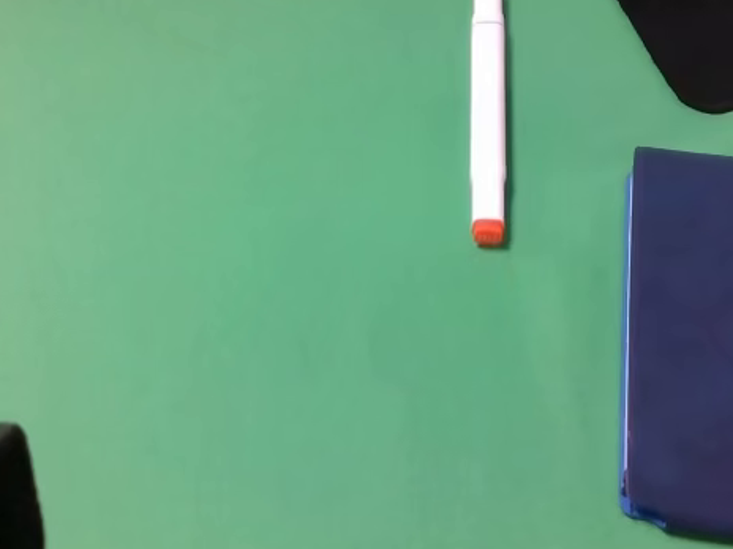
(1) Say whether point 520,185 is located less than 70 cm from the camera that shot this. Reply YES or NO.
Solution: YES
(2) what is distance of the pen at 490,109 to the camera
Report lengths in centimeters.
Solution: Its depth is about 42.6 cm.
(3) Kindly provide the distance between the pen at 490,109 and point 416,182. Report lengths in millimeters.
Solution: The distance is about 47 mm.
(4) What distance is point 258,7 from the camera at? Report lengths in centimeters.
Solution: It's roughly 48.1 cm from the lens.
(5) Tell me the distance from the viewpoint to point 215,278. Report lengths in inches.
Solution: That's 16.0 in.
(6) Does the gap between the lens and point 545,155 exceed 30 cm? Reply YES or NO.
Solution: YES
